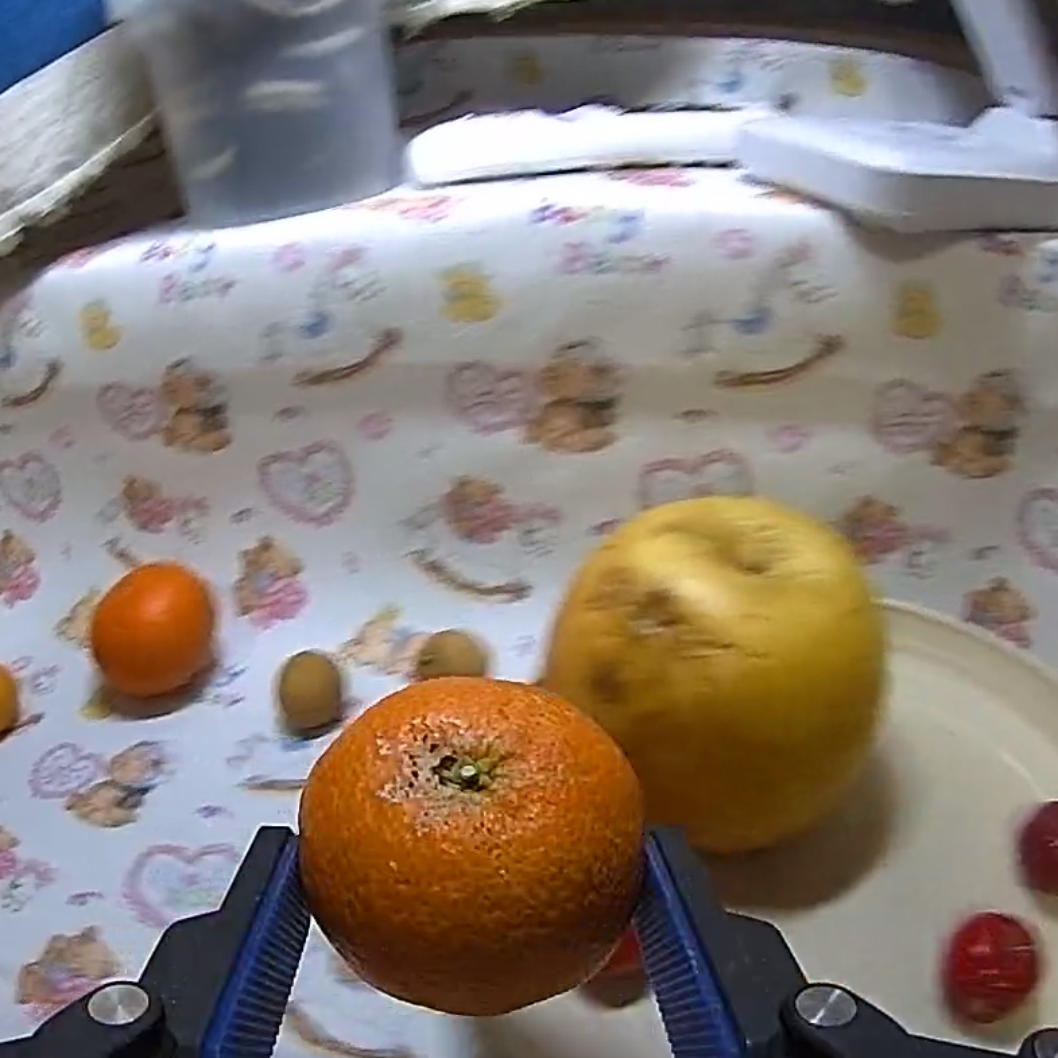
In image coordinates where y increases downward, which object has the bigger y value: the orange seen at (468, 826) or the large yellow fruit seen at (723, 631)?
The orange
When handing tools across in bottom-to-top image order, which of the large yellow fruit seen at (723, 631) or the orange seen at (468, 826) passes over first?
The orange
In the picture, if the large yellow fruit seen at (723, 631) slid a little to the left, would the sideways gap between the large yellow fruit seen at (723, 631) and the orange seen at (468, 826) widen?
No
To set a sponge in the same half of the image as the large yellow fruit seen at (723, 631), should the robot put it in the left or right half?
Right
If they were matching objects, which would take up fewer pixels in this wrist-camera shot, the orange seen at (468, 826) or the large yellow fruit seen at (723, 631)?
The large yellow fruit
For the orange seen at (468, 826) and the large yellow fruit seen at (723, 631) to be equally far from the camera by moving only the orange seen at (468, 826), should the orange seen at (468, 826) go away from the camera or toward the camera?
Away from the camera
